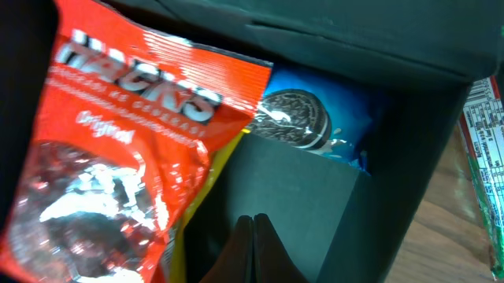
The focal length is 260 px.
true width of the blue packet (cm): 3.8
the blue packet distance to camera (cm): 12.4
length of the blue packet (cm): 5.6
